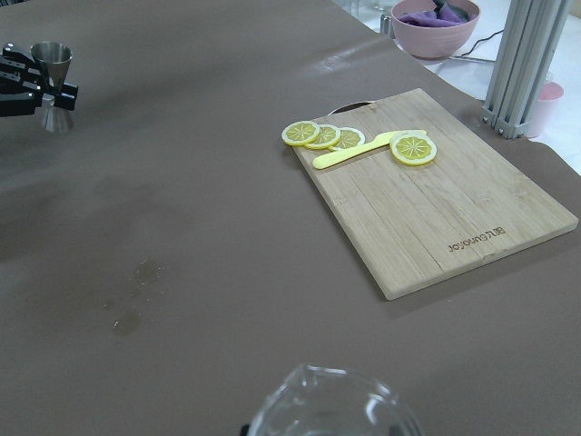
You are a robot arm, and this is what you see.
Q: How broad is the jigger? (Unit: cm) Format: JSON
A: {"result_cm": 4.2}
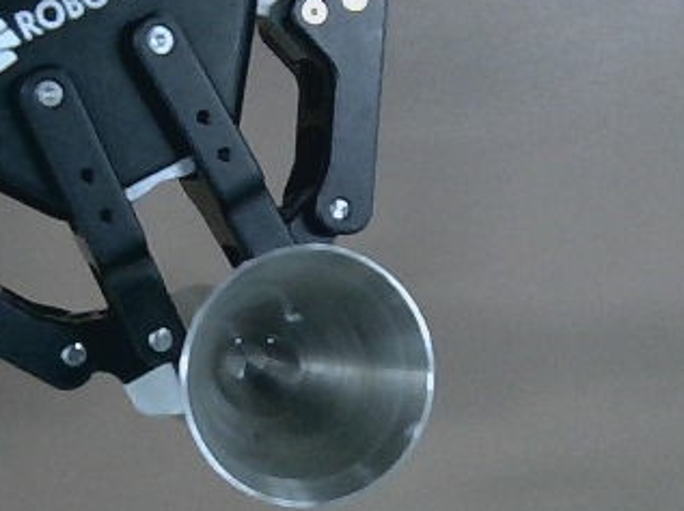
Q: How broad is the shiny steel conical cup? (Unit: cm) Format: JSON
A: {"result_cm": 4.7}
